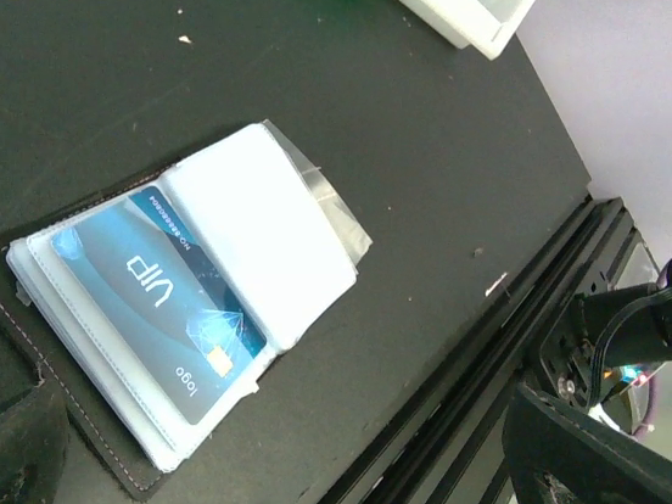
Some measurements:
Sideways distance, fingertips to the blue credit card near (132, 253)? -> 6.0 centimetres left
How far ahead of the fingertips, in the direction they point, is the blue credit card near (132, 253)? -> 9.1 centimetres
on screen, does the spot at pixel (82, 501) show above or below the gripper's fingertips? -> below
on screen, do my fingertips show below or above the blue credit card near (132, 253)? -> below
